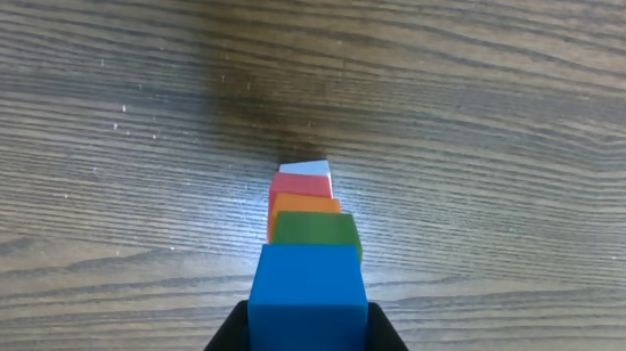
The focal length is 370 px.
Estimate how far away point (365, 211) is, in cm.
21.0
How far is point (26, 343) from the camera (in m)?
0.239
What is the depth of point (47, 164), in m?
0.200
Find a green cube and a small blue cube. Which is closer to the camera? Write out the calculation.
Green cube: pixel (320, 231), depth: about 11.3 cm
Small blue cube: pixel (308, 301), depth: about 8.2 cm
Depths: 8.2 < 11.3
Answer: small blue cube
